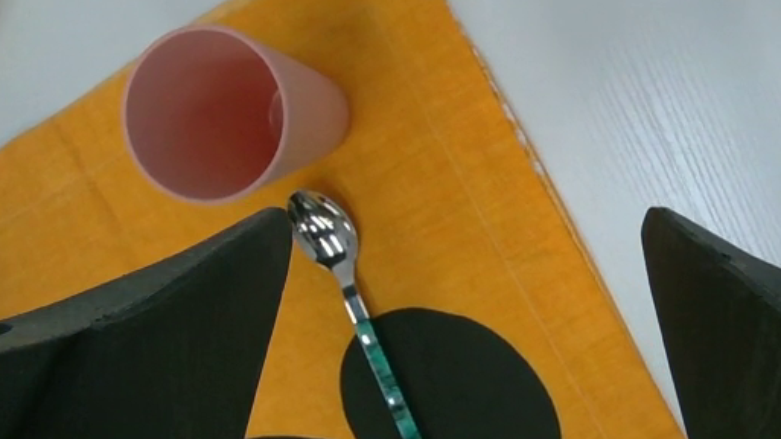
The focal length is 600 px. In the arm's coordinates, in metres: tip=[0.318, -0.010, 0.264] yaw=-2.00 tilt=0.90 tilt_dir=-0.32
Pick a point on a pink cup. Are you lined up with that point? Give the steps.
Pink cup: pixel (224, 115)
Going straight down, the gripper lands at: (521, 172)
Error right in the picture ≈ -0.177 m
Error up in the picture ≈ 0.036 m
Picture right, in the arm's axes = (cos(yaw), sin(yaw)) = (cos(-2.00), sin(-2.00)) = (-0.416, -0.909)
Picture up, in the arm's axes = (-sin(yaw), cos(yaw)) = (0.909, -0.416)
Move = error right × picture right + error up × picture up = -0.177 × (-0.416, -0.909) + 0.036 × (0.909, -0.416) = (0.106, 0.146) m
Goal = tip + move = (0.318, -0.010) + (0.106, 0.146) = (0.424, 0.136) m
Distance to move = √(0.106² + 0.146²) = 0.180 m
Lined up (within 0.02 m)? 0.180 ≥ 0.02, so no
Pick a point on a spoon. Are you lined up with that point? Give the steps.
Spoon: pixel (325, 232)
Going straight down, the gripper lands at: (521, 172)
Error right in the picture ≈ -0.126 m
Error up in the picture ≈ -0.039 m
Picture right, in the arm's axes = (cos(yaw), sin(yaw)) = (cos(-2.00), sin(-2.00)) = (-0.416, -0.909)
Picture up, in the arm's axes = (-sin(yaw), cos(yaw)) = (0.909, -0.416)
Move = error right × picture right + error up × picture up = -0.126 × (-0.416, -0.909) + (-0.039) × (0.909, -0.416) = (0.017, 0.131) m
Goal = tip + move = (0.318, -0.010) + (0.017, 0.131) = (0.335, 0.121) m
Distance to move = √(0.017² + 0.131²) = 0.132 m
Lined up (within 0.02 m)? 0.132 ≥ 0.02, so no
